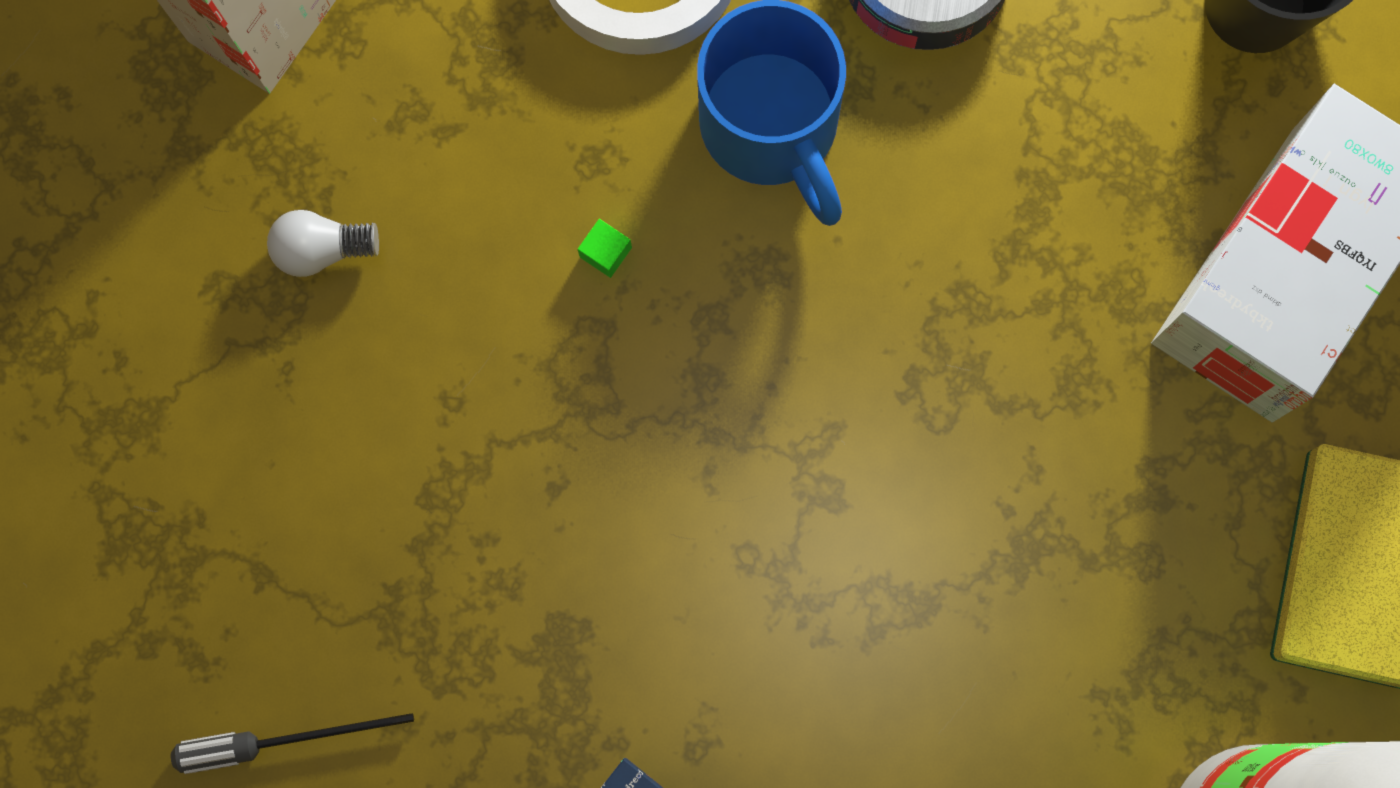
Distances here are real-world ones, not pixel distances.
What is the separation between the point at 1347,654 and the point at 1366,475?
0.085 meters

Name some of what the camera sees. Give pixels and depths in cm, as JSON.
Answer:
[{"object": "mug", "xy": [773, 95], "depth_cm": 108.2}, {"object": "screwdriver", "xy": [250, 745], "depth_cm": 102.3}]

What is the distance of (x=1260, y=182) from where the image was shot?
1.053m

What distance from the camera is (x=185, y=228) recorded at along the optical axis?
3.538 ft

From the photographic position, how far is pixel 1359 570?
1.019 meters

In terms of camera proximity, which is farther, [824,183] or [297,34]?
[297,34]

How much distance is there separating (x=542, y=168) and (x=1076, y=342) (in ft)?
0.910

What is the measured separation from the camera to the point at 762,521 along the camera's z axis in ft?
3.448

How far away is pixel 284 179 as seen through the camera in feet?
3.549

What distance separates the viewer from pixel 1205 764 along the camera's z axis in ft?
3.345

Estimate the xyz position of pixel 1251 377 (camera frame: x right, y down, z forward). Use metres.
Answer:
(0.257, -0.008, 1.011)

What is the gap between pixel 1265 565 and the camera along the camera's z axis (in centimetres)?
104.4

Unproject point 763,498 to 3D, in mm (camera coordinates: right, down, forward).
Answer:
(31, 51, 1053)

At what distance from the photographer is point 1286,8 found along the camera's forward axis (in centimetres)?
108.6

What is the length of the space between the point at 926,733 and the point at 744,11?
352mm

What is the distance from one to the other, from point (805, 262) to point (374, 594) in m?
0.265

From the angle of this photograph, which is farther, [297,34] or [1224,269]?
[297,34]
